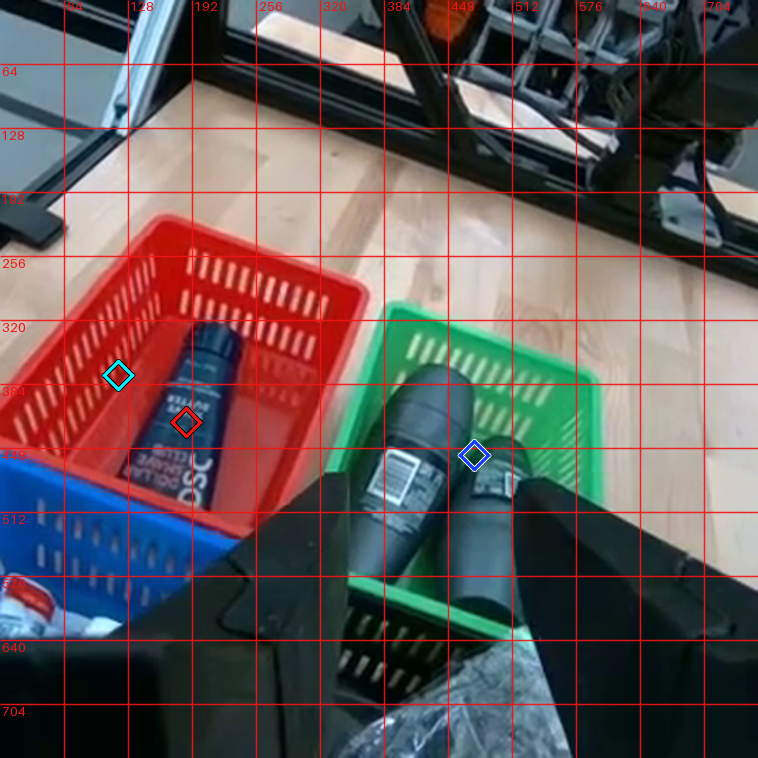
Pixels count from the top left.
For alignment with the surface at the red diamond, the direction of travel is left.
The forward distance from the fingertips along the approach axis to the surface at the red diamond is eighteen centimetres.
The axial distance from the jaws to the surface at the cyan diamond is twenty-one centimetres.
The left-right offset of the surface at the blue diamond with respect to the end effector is four centimetres to the right.
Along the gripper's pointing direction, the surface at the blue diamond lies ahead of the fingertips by twenty centimetres.
